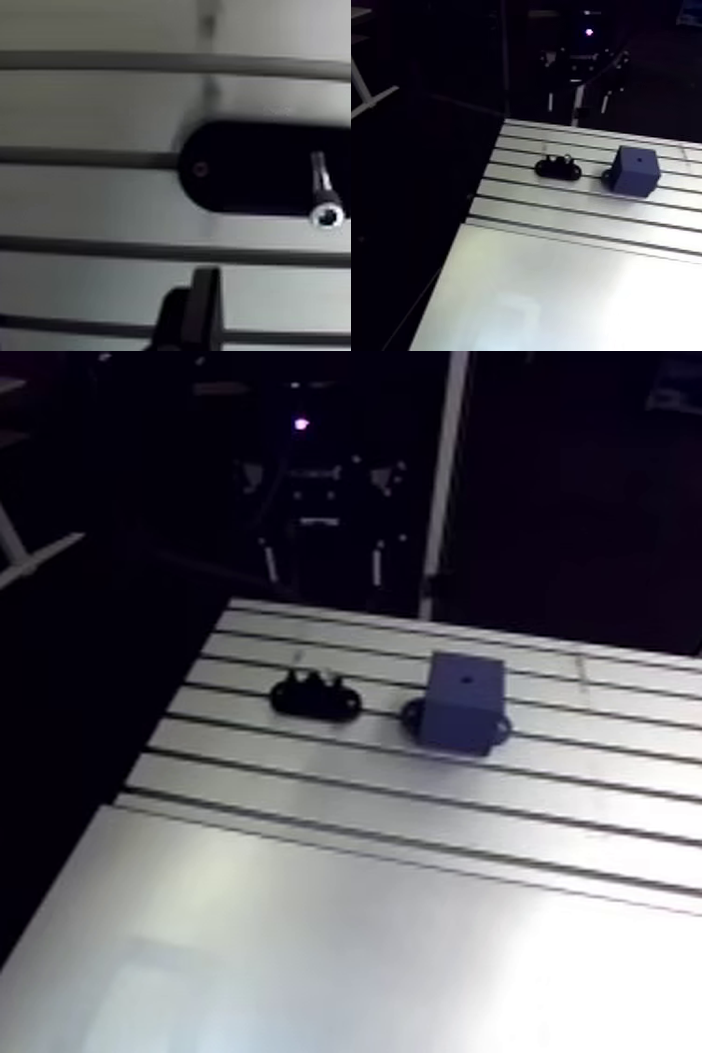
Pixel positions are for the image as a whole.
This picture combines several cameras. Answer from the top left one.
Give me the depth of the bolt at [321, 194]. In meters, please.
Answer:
About 0.269 m.
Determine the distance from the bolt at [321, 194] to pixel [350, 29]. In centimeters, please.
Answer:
About 8.6 cm.
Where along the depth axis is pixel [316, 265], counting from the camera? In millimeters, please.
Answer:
About 332 mm.
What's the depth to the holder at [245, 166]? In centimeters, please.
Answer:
About 30.5 cm.
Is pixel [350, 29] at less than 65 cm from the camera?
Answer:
Yes.
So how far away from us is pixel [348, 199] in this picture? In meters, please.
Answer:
About 0.304 m.
